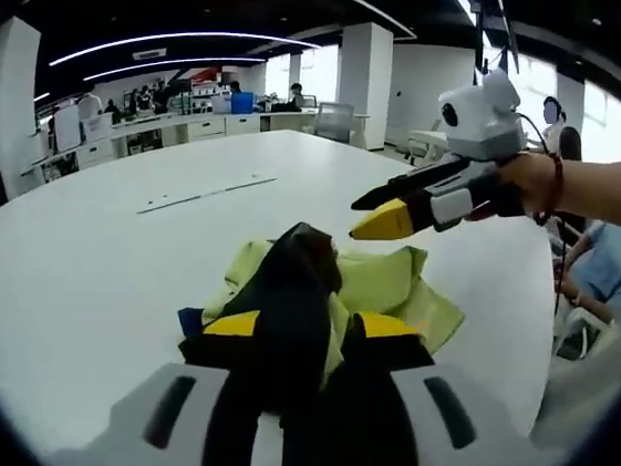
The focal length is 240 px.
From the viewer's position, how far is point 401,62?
380.4 centimetres

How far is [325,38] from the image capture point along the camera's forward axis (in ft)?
13.854

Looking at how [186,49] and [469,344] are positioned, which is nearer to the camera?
[469,344]

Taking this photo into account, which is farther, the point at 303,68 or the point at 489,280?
the point at 303,68

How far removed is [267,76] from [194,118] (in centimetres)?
522.9

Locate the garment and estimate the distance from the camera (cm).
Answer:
(384, 293), 17.1 cm

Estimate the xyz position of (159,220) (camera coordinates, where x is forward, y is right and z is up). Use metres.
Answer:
(0.314, -0.237, 0.015)

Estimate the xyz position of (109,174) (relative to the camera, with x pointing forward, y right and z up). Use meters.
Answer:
(0.512, -0.633, 0.170)

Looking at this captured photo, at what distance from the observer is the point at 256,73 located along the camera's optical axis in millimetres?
5652

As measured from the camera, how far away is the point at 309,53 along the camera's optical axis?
16.169ft

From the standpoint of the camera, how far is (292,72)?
5464mm

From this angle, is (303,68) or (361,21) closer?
(361,21)

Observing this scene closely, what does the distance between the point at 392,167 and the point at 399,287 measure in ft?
1.782

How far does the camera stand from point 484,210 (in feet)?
0.598

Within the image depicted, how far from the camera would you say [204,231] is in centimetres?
29.8

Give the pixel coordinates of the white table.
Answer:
[96,255]

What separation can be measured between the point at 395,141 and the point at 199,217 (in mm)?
5236

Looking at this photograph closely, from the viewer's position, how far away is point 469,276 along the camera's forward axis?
0.246 metres

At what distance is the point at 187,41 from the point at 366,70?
4234 mm
